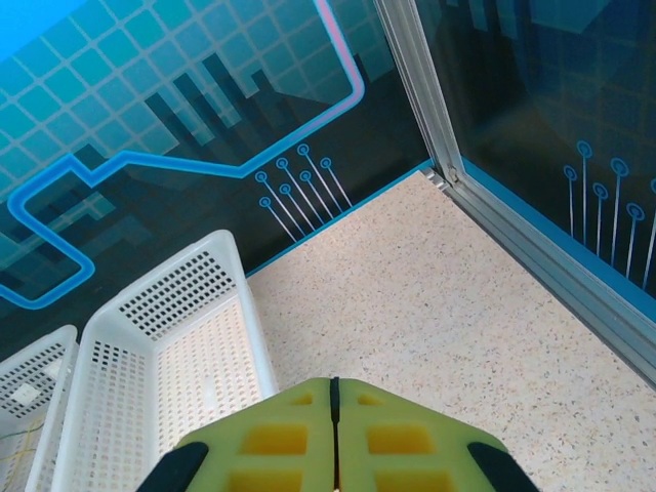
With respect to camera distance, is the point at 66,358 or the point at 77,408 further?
the point at 66,358

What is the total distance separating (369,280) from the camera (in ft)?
1.76

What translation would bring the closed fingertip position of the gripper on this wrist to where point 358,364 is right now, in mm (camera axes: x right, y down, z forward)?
(32, 97, 370)

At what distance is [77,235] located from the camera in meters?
0.56

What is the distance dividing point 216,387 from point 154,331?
170 millimetres

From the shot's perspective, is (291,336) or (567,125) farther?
(291,336)

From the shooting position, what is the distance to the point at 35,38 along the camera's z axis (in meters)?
0.42

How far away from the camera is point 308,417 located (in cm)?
7.2

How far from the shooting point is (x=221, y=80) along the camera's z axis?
49.8 centimetres

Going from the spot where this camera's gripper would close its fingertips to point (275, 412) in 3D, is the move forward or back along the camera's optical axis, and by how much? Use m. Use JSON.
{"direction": "back", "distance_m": 0.020}

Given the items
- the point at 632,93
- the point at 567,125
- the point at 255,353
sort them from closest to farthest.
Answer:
the point at 632,93 → the point at 567,125 → the point at 255,353

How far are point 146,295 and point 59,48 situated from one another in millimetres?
333

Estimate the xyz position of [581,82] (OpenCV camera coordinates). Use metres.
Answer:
(0.194, -0.129, 0.306)

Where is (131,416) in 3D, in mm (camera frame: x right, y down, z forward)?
(-263, 222, 529)

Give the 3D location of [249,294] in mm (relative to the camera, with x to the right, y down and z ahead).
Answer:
(-93, 52, 467)

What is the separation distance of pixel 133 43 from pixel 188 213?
228 mm

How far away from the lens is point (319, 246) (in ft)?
2.06

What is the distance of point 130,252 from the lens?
0.60 metres

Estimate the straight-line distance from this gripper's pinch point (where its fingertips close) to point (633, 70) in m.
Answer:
0.30

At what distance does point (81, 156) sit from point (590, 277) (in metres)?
0.61

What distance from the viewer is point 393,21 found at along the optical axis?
0.49m

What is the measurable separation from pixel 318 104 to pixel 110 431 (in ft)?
1.64

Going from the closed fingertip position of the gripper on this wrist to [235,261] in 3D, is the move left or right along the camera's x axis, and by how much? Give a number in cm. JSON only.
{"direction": "left", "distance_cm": 12.2}

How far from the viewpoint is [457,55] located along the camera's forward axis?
1.499 feet

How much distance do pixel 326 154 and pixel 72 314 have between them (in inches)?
18.50

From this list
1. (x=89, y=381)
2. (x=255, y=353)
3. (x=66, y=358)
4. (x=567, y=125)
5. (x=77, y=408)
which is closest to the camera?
(x=567, y=125)
